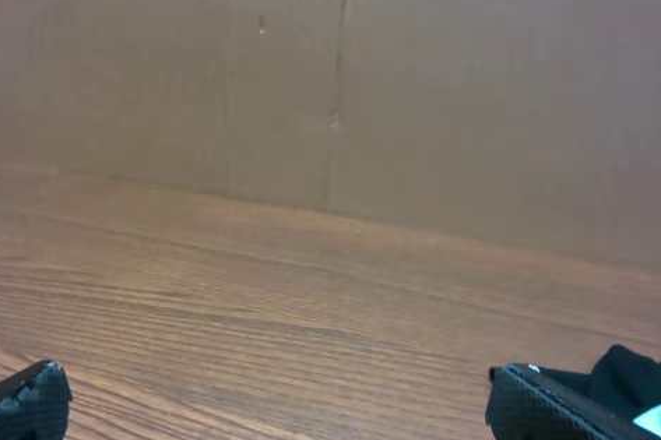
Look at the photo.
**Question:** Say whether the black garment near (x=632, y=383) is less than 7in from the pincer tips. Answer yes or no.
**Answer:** No

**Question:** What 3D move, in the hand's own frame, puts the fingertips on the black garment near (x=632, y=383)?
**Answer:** Right: 10.4in; down: 7.1in; forward: 7.3in

